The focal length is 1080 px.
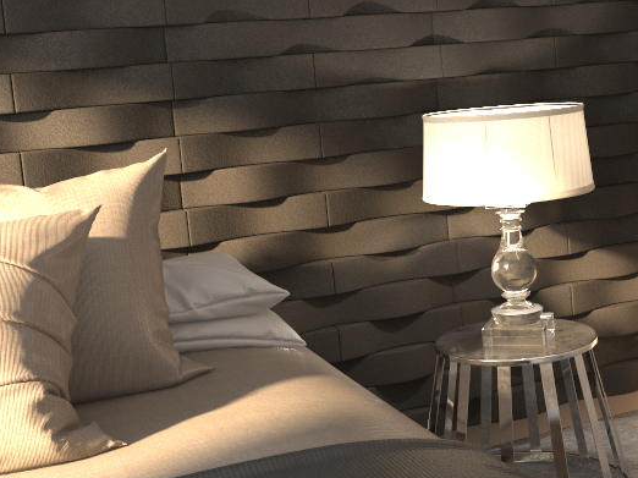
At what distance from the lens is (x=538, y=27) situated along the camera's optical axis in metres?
3.31

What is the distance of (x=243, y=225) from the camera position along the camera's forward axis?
3.06 meters

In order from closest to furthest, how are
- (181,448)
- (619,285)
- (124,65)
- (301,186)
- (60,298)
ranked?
(181,448), (60,298), (124,65), (301,186), (619,285)

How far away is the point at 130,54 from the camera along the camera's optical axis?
289cm

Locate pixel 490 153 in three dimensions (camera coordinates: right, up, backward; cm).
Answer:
(43, 21, -265)

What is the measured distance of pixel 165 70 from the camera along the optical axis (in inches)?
115

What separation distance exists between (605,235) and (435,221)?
0.62 metres

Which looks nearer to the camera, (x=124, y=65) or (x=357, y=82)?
(x=124, y=65)

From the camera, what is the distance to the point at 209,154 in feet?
9.80

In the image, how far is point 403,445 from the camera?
1772 millimetres

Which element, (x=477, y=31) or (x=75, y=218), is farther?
(x=477, y=31)

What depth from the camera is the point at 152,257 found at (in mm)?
2355

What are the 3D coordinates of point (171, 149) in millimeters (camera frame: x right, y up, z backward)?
(-391, 241, -2941)

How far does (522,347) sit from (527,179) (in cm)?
48

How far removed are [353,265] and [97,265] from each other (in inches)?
42.2

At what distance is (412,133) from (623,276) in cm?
92

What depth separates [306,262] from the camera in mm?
3132

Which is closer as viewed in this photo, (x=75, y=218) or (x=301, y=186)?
(x=75, y=218)

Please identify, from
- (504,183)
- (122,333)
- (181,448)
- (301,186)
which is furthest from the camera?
(301,186)

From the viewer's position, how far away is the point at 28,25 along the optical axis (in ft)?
9.16

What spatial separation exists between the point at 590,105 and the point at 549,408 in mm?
1123

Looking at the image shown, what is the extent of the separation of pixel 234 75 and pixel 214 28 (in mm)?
140

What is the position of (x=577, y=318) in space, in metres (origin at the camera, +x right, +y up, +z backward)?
(0.85, -0.26, -3.47)
